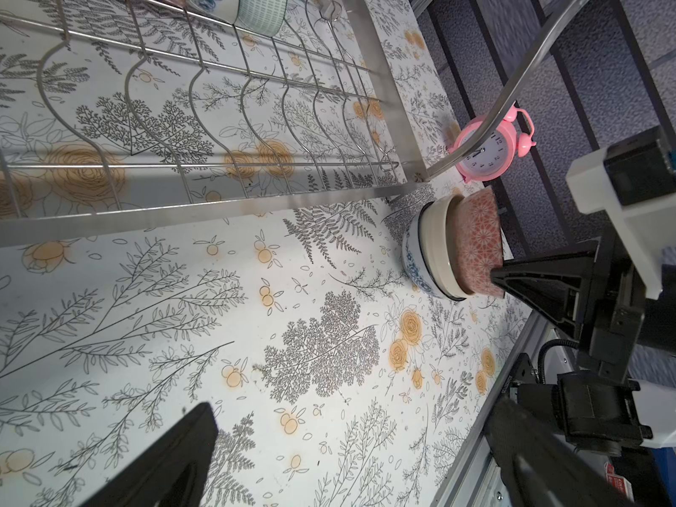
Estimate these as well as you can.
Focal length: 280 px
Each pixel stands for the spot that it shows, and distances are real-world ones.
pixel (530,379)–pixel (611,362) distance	36.0 centimetres
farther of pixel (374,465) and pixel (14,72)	pixel (374,465)
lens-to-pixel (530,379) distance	48.0 centimetres
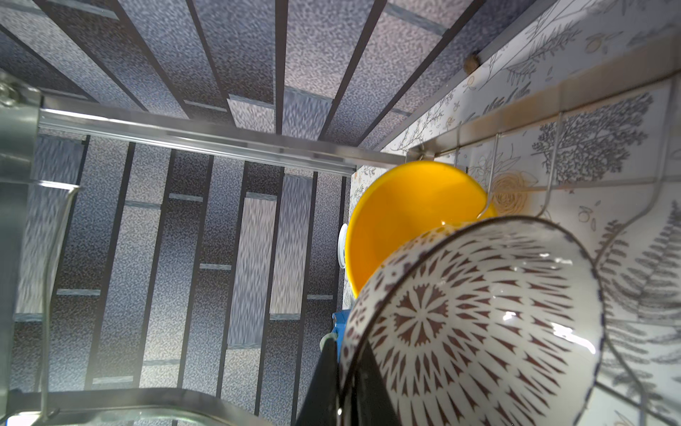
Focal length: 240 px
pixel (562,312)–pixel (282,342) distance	63.7 centimetres
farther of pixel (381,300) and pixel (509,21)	pixel (509,21)
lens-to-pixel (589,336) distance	9.9 centimetres
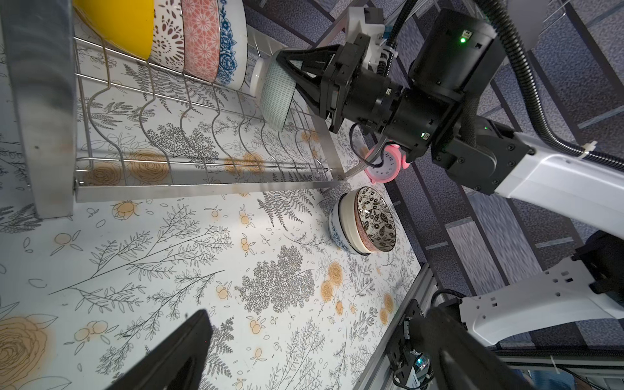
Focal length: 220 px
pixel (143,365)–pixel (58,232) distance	20.6 centimetres
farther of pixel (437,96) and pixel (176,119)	pixel (176,119)
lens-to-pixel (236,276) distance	27.9 centimetres
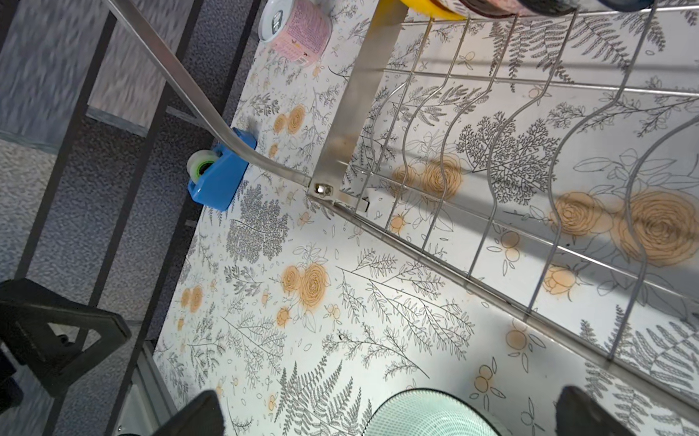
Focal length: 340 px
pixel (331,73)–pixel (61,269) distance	50.3 centimetres
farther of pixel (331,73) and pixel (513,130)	pixel (331,73)
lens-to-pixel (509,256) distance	22.0 centimetres
